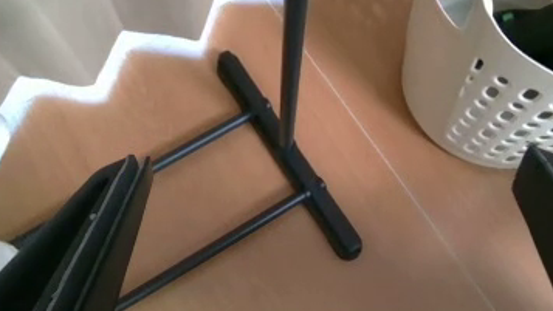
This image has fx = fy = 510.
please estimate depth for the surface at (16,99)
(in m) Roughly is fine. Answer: 0.89 metres
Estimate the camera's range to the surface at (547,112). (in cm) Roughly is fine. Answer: 59 centimetres
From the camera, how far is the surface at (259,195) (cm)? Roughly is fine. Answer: 83 centimetres
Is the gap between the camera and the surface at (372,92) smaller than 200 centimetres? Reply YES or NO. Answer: YES
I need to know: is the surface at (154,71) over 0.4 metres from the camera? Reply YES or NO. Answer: YES
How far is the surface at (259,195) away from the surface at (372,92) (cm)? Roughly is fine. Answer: 28 centimetres
